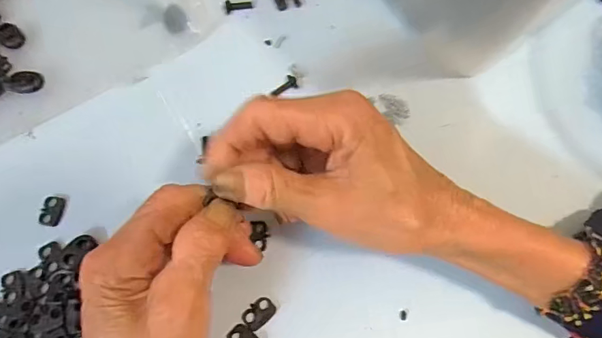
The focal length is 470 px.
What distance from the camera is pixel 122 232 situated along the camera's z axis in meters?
0.213

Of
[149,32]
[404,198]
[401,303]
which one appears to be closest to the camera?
[404,198]

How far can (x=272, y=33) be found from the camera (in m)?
0.322

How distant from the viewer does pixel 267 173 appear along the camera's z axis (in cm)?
21.5

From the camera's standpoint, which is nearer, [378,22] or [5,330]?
[5,330]

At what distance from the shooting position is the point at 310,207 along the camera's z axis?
21.3cm

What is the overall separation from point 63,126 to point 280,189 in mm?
171

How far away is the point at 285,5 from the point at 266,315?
20.8cm

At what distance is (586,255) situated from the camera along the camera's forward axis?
21.3 cm

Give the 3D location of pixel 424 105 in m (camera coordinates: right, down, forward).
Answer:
(0.079, -0.041, 0.296)

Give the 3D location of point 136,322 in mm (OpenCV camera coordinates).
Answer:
(-70, 66, 202)

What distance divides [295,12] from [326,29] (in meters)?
0.026

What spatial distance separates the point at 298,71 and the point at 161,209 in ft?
0.460

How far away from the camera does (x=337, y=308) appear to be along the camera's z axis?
0.260m

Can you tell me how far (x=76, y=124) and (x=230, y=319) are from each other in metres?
0.158

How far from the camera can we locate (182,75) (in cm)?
31.6

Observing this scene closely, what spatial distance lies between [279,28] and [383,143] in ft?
0.492

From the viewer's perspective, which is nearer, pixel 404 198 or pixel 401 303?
pixel 404 198

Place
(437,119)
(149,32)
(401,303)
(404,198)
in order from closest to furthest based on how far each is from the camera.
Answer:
1. (404,198)
2. (401,303)
3. (437,119)
4. (149,32)

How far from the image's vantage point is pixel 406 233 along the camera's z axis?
0.209 metres

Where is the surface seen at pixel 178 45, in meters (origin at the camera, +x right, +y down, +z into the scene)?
(-0.083, -0.083, 0.320)

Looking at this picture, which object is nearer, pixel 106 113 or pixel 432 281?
pixel 432 281

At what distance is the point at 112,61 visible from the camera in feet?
1.038
